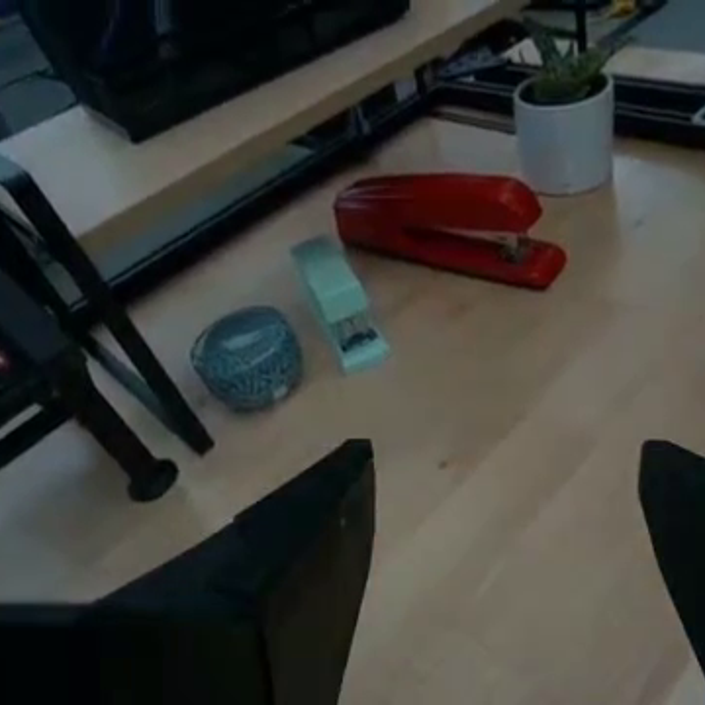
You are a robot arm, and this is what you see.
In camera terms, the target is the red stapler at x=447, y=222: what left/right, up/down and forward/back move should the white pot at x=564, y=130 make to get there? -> Left: 3.4 inches, down: 2.9 inches, back: 1.1 inches
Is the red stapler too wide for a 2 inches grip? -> Yes
